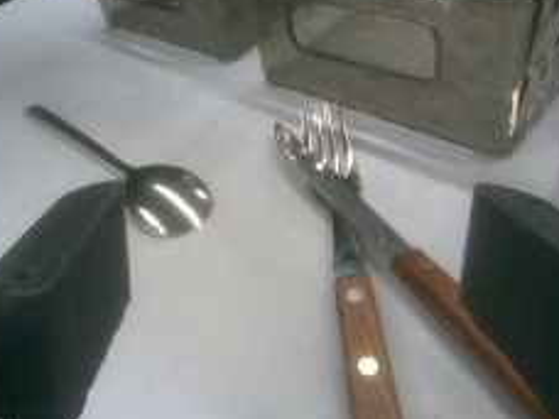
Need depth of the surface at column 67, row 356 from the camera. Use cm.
6.8
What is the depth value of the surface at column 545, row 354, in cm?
8.5
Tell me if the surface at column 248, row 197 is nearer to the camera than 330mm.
Yes.
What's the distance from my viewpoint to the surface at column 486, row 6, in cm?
19.8
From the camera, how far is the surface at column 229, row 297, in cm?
21.6
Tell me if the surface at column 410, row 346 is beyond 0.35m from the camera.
No.
